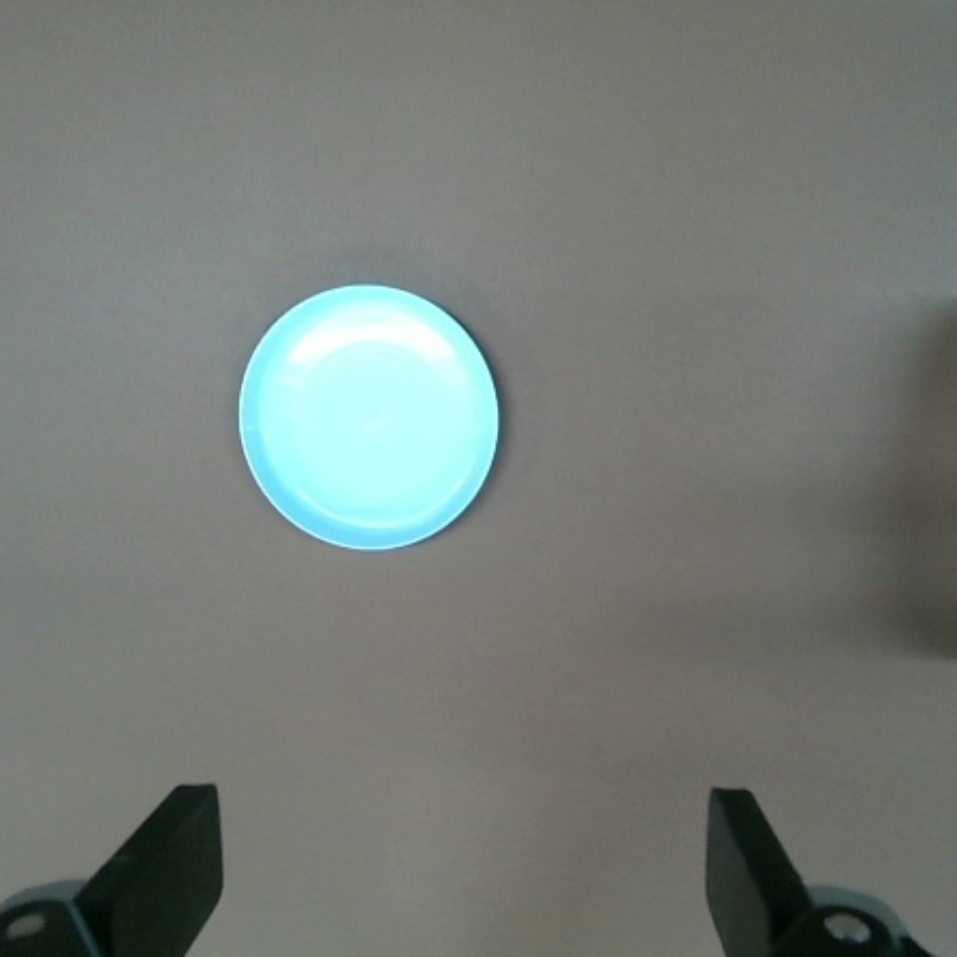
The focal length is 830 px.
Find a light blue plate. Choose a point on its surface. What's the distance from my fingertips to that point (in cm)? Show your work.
Where the fingertips would meet: at (463, 834), depth ≈ 16.4 cm
Light blue plate: at (368, 404), depth ≈ 59.0 cm
Ahead = object depth - fingertip depth = 59.0 - 16.4 = 42.6 cm
Right of the fingertips ≈ -9.4 cm
Down from the fingertips ≈ -14.6 cm
Total distance = sqrt(ahead^2 + right^2 + down^2) = sqrt(42.6^2 + (-9.4)^2 + (-14.6)^2) = 46.0 cm
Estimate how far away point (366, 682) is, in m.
0.631
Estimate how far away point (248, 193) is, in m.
0.578
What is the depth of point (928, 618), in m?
0.599
